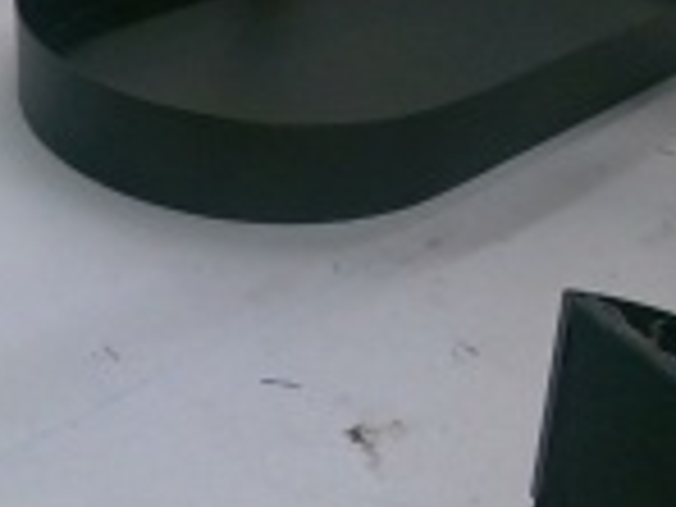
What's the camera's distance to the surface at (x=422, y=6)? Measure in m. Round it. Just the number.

0.39

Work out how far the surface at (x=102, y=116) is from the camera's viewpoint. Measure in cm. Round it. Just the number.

26

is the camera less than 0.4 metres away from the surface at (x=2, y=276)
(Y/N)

Y

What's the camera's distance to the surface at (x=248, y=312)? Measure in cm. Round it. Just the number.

24

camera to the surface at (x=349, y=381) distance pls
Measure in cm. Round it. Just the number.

22

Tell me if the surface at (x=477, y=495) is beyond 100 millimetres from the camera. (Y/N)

Y

